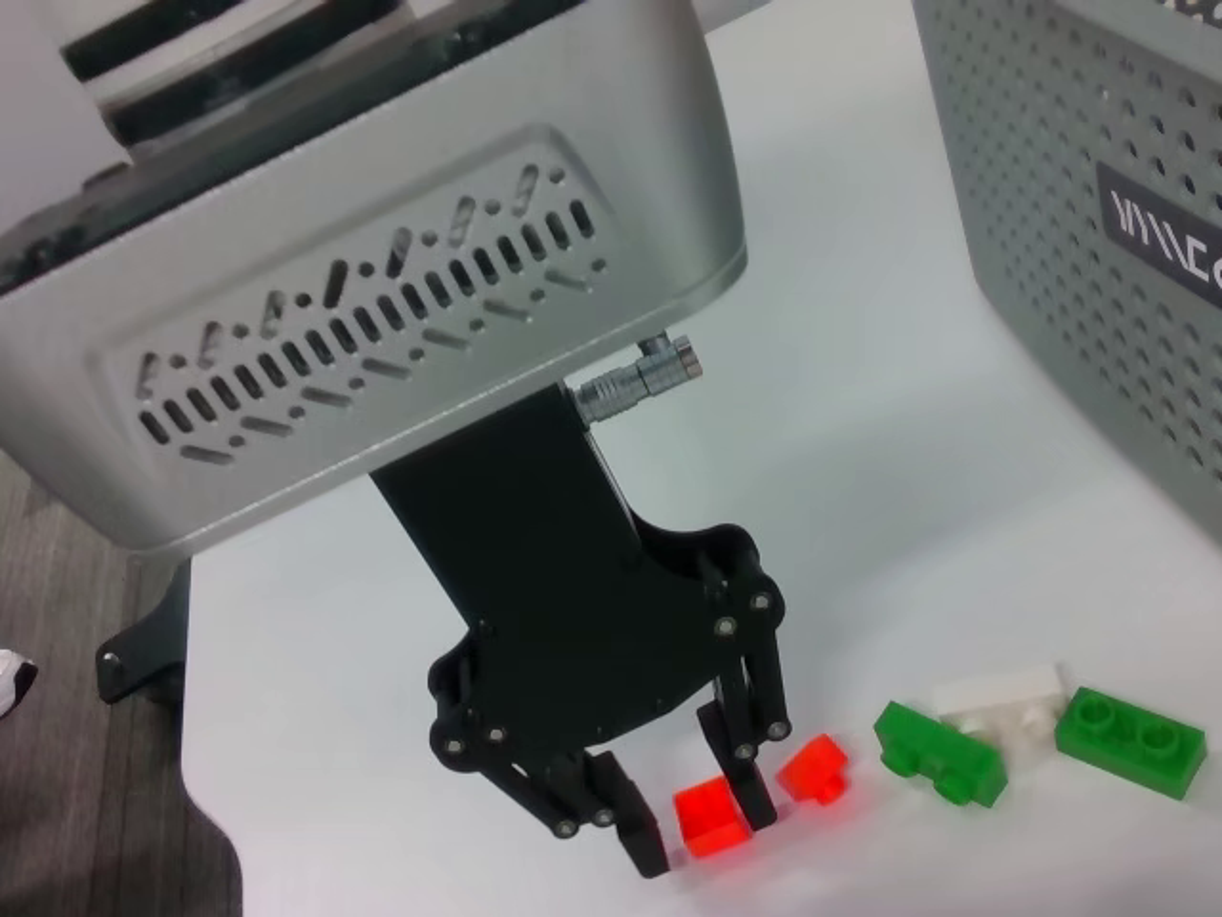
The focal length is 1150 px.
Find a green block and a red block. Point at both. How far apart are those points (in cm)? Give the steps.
Green block: pixel (940, 751), depth ≈ 29.6 cm
Red block: pixel (711, 820), depth ≈ 30.5 cm
Gap across the image ≈ 6.1 cm
Depth gap = 30.5 − 29.6 = 0.9 cm
Distance = √(gap across the image² + depth gap²) = √(6.1² + 0.9²) = 6.2 cm
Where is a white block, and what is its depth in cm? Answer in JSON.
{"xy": [997, 698], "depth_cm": 30.0}
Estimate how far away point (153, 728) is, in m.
1.581
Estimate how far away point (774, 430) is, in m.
0.421
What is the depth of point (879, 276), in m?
0.462
